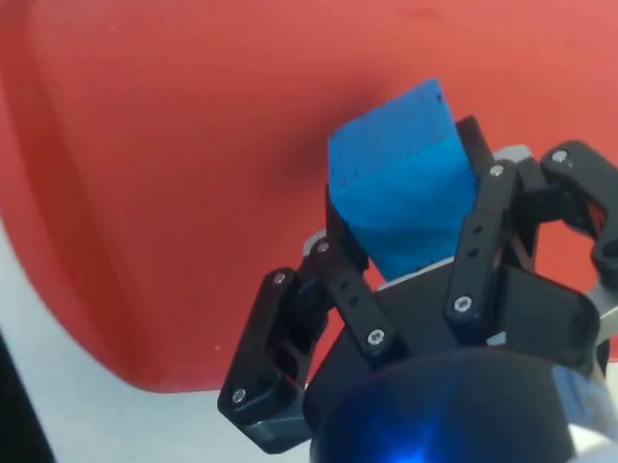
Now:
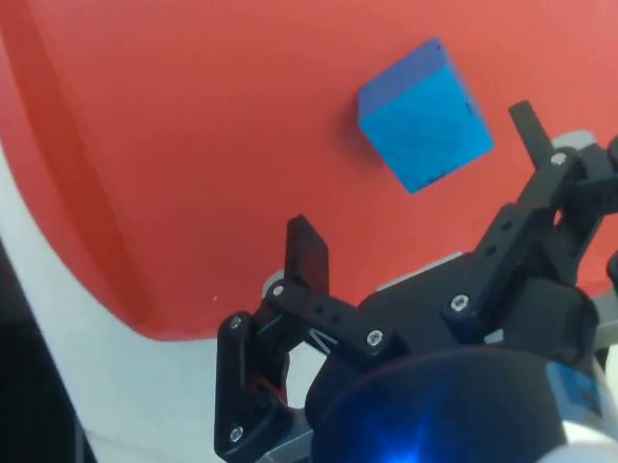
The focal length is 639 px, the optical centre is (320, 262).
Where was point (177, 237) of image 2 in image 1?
[180, 287]
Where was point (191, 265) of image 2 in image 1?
[193, 315]
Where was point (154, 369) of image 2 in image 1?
[144, 416]
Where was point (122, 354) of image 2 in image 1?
[110, 401]
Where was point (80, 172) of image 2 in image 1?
[77, 221]
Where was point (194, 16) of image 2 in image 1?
[218, 61]
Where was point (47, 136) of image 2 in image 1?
[43, 185]
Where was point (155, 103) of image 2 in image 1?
[166, 150]
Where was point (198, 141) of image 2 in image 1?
[212, 191]
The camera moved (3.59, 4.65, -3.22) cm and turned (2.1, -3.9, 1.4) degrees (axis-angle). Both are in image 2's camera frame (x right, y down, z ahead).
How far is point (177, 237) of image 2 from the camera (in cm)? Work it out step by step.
Match in image 1: (180, 287)
Lens distortion: small
With the camera's turn undone = (180, 287) rotated by (-2.1, 3.9, -1.4) degrees = (226, 313)
Parallax in y = 313 - 237 = 76 px
Pixels from centre = 313 - 262 = 51 px
Depth = (focal length · move down - pixels from centre · move ahead) / parallax = (639 · 4.65 - 51 · (-3.22)) / 76 = (2971.35 - (-164.22)) / 76 = 3135.57 / 76 = 41.3 cm
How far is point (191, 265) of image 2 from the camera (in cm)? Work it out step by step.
Match in image 1: (193, 315)
Lens distortion: small
With the camera's turn undone = (193, 315) rotated by (-2.1, 3.9, -1.4) degrees = (239, 340)
Parallax in y = 340 - 265 = 75 px
Pixels from centre = 340 - 262 = 78 px
Depth = (focal length · move down - pixels from centre · move ahead) / parallax = (639 · 4.65 - 78 · (-3.22)) / 75 = (2971.35 - (-251.16)) / 75 = 3222.51 / 75 = 43.0 cm
